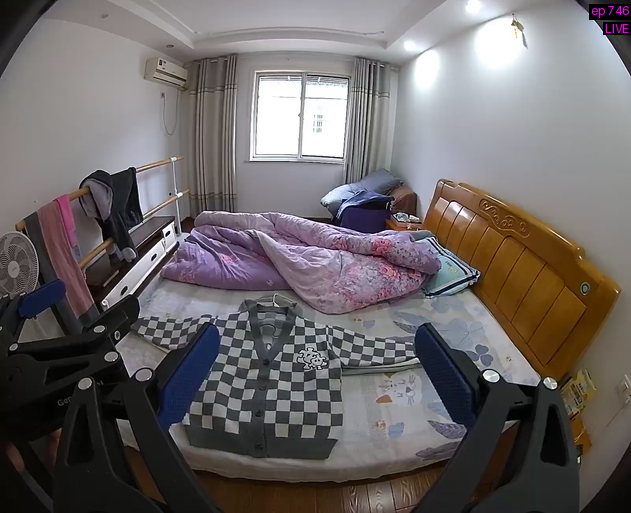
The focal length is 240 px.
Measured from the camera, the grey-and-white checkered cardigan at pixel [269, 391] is 70 centimeters away.
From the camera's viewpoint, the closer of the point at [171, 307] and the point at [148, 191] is the point at [171, 307].
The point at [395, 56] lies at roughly 220 centimeters from the camera.
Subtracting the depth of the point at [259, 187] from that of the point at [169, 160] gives -107 centimeters.
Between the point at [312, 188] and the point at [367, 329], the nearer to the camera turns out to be the point at [367, 329].
